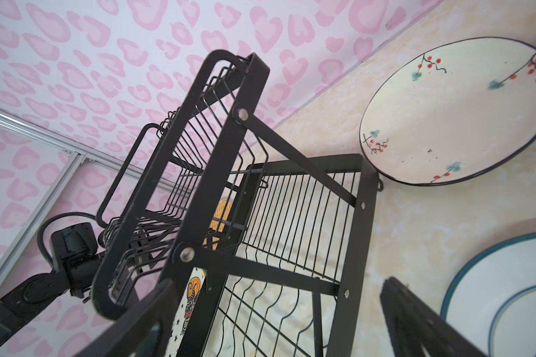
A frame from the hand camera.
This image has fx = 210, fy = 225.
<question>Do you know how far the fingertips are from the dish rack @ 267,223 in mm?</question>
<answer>362</answer>
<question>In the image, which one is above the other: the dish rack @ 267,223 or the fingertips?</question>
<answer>the dish rack @ 267,223</answer>
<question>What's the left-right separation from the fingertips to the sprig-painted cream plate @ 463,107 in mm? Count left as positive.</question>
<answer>-239</answer>
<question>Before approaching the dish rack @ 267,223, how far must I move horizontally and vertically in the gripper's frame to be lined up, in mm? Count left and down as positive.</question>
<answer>[17, 209]</answer>
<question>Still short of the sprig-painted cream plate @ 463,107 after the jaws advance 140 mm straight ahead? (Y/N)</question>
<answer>Y</answer>
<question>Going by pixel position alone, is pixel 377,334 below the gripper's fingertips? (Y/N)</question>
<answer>Y</answer>
